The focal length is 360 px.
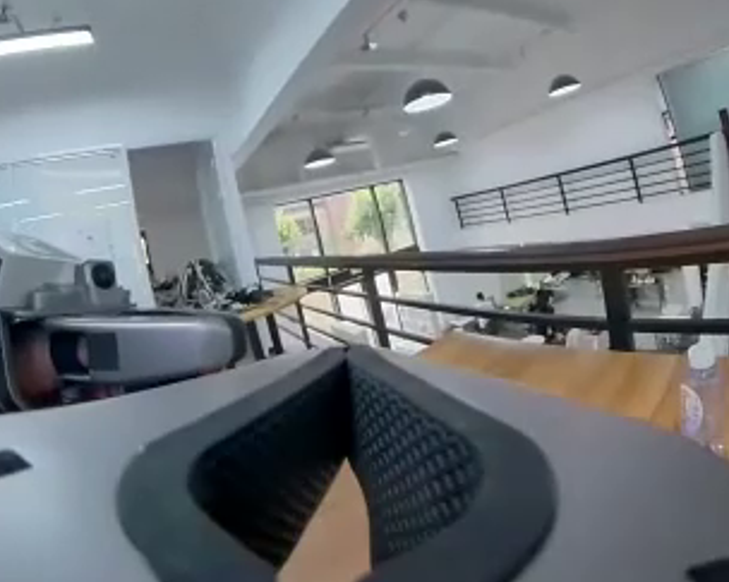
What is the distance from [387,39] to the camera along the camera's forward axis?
134.85 inches

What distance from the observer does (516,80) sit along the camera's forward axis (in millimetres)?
5071

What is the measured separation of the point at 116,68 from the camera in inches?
87.38

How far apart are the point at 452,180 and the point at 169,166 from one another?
5.450m

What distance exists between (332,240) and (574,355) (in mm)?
6044

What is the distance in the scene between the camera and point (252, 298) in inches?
91.76

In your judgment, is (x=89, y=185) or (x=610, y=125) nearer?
(x=89, y=185)

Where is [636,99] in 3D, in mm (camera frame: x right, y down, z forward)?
(3996, -2488, 4026)

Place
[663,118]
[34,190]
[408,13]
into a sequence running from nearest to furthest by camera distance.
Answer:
[34,190], [408,13], [663,118]

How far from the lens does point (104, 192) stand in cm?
236.5

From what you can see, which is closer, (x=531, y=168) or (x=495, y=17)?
(x=495, y=17)

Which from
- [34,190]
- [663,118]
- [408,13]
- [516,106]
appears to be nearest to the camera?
[34,190]

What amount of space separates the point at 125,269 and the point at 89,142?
1044 millimetres

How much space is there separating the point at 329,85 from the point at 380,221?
320.7 cm

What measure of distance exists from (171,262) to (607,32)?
7021 millimetres

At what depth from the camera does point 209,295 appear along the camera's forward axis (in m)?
2.113

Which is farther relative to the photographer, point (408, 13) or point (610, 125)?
point (610, 125)

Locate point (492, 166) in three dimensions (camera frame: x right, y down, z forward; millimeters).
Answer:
(2466, -2265, 6385)

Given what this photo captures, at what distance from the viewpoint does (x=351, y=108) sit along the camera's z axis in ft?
16.803

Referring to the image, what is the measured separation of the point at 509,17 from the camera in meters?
3.363

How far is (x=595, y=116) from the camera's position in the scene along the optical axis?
14.978 feet

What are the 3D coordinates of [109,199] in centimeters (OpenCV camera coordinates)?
(-197.0, -59.9, 238.6)

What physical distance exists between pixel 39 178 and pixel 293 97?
2.133m
